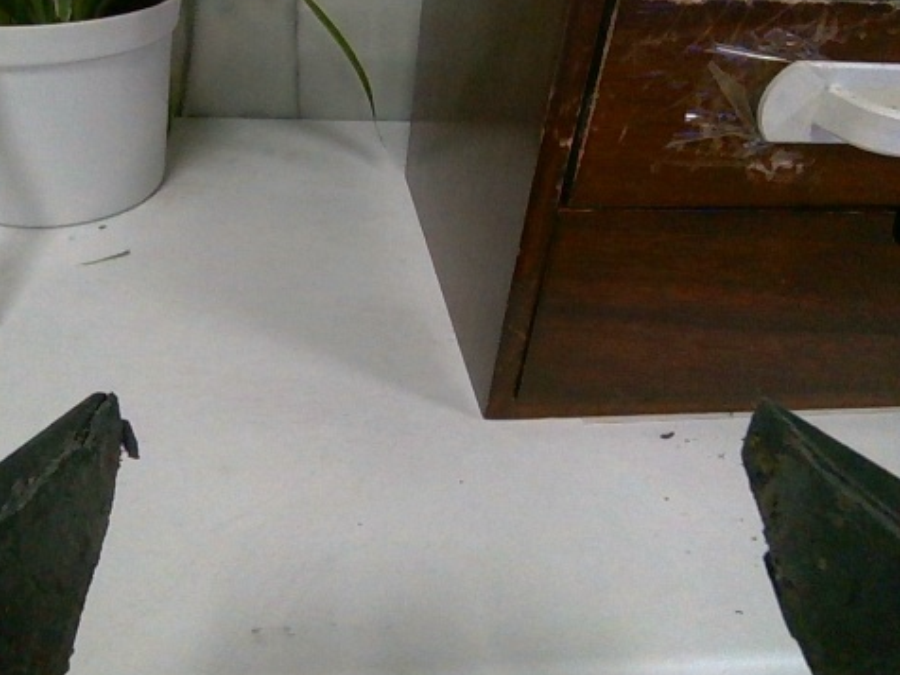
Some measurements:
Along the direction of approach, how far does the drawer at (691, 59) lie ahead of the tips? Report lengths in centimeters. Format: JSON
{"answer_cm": 18.1}
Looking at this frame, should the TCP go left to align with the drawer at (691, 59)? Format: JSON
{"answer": false}
